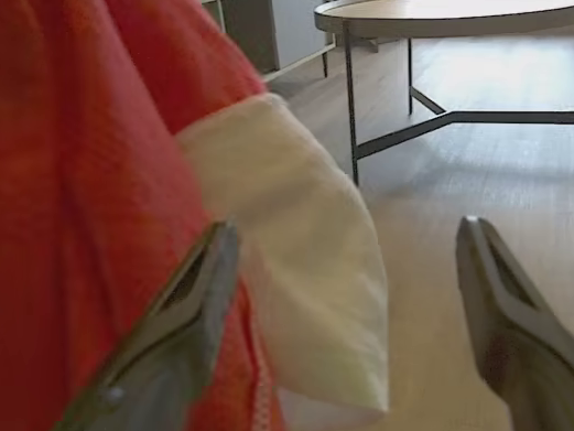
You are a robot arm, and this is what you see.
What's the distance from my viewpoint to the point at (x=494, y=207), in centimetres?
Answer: 128.8 cm.
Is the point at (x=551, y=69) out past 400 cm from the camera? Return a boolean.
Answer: False
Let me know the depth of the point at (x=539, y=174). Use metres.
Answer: 1.408 m.
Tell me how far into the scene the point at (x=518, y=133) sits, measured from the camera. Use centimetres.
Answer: 167.1 cm.
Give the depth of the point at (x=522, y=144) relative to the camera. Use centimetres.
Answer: 160.1 cm.
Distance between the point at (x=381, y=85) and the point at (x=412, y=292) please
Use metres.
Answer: 1.500 m.
